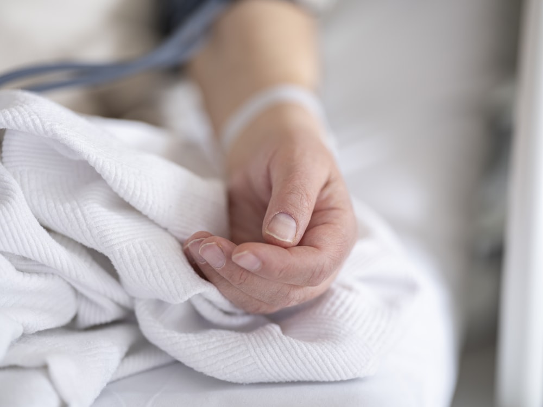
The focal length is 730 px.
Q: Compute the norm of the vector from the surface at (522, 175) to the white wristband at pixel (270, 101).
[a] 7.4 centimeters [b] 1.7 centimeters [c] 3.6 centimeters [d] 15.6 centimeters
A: d
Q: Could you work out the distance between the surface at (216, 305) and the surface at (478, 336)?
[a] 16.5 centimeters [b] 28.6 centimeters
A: b
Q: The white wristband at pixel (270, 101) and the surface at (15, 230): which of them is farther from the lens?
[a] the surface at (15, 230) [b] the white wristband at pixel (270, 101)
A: b
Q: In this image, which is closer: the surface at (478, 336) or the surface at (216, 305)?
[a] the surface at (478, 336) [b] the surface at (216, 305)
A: b
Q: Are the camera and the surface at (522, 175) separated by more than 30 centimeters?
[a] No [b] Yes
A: b
